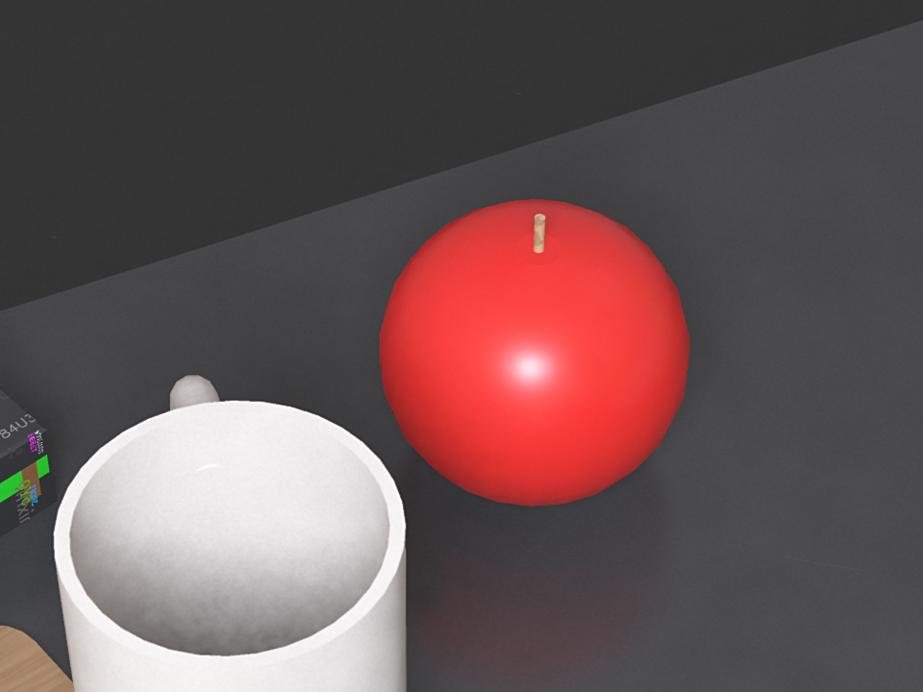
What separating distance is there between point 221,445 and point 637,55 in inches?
54.38

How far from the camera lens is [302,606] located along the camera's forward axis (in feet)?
2.040

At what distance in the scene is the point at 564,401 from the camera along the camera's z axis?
65.2 centimetres

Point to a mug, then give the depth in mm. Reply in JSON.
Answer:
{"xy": [233, 556], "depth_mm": 612}

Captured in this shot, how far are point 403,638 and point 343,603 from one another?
1.60 inches

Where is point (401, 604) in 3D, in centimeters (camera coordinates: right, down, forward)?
(-1.2, 5.2, 56.3)

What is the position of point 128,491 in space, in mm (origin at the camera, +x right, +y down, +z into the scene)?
(-69, 30, 582)

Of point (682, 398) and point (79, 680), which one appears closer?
point (79, 680)

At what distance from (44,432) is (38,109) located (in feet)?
4.077

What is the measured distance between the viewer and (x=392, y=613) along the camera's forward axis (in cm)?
55.7

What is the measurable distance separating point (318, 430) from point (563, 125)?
1.325 metres

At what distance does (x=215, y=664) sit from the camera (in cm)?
53.4

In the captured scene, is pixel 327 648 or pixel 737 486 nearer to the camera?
pixel 327 648

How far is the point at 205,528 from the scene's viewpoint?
1.980 ft

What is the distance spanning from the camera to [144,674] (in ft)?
1.771

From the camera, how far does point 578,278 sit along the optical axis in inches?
25.88

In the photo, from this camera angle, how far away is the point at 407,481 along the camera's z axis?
2.309 ft

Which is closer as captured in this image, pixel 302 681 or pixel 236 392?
pixel 302 681
